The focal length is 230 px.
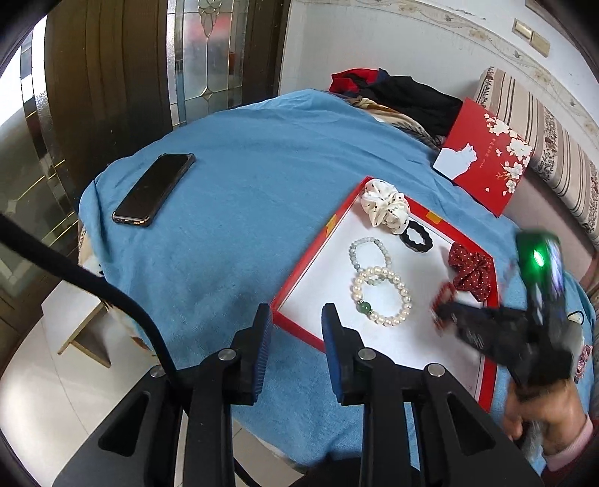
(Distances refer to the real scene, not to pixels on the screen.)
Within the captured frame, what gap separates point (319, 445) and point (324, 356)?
0.088 metres

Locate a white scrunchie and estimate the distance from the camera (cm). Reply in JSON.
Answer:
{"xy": [386, 208], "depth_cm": 26.8}

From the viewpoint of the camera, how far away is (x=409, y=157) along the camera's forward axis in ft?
1.617

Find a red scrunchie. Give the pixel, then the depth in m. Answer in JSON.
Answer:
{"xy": [472, 270], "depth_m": 0.250}

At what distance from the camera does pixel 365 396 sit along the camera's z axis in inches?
2.39

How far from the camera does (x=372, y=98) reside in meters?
0.633

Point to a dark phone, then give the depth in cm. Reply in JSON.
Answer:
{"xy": [154, 189], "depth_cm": 28.4}

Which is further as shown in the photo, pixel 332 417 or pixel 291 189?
pixel 291 189

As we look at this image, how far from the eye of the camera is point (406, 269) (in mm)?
265

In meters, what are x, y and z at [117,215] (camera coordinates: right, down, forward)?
(-0.257, -0.051, 0.252)

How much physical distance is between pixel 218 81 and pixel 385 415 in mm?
1057

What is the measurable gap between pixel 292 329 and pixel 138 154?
17.71 inches

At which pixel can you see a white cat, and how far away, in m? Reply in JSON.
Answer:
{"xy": [458, 162], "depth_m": 0.450}

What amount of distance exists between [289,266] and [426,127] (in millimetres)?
665

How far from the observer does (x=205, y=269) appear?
0.231 meters

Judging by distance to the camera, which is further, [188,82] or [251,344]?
[188,82]

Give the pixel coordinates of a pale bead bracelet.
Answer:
[354, 259]

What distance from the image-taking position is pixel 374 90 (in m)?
0.641

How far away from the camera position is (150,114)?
56.8 cm

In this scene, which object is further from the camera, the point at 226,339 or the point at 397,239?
the point at 397,239

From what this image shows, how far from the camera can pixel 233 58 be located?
0.675 meters

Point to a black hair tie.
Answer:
[403,238]

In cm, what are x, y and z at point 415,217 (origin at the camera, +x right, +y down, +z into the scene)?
(18.7, -5.3, 33.1)
